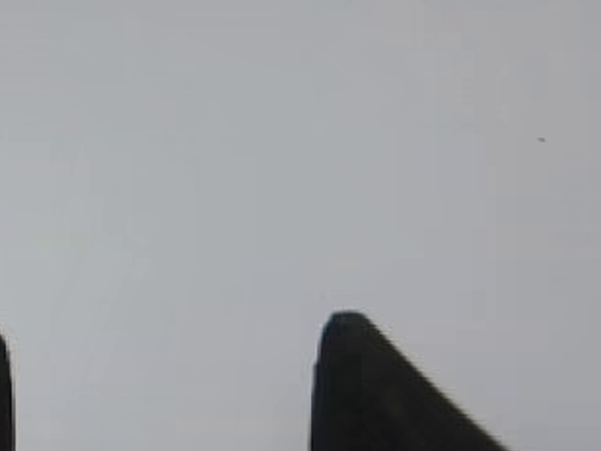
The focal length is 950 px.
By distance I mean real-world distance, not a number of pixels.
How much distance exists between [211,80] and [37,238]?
9.7 cm

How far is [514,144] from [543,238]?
41 millimetres

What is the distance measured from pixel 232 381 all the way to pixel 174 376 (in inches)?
0.80

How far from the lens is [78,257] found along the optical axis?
34.5 centimetres

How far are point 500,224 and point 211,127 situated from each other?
11.7 cm

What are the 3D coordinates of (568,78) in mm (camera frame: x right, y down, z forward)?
(110, -61, 411)

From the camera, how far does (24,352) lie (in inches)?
12.85

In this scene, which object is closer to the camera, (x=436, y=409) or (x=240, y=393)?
(x=436, y=409)

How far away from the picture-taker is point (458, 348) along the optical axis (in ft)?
1.154

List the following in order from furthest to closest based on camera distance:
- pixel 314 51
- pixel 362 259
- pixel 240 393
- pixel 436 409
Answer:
pixel 314 51 → pixel 362 259 → pixel 240 393 → pixel 436 409

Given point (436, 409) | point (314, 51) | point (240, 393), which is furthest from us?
point (314, 51)

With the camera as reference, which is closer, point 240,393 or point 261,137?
point 240,393

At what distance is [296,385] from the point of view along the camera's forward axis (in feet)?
1.104

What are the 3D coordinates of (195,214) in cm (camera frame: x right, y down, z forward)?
(-4.0, -0.4, 35.9)

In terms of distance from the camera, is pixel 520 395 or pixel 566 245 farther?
pixel 566 245

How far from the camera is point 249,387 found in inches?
13.14

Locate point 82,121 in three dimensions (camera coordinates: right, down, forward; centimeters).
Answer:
(-8.6, -4.1, 37.0)

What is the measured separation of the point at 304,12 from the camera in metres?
0.408

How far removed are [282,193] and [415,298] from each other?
63 millimetres

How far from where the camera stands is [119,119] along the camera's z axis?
37.3 cm

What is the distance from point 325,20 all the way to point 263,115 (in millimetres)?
56

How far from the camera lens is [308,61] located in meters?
0.398

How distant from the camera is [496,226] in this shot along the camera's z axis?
376 millimetres
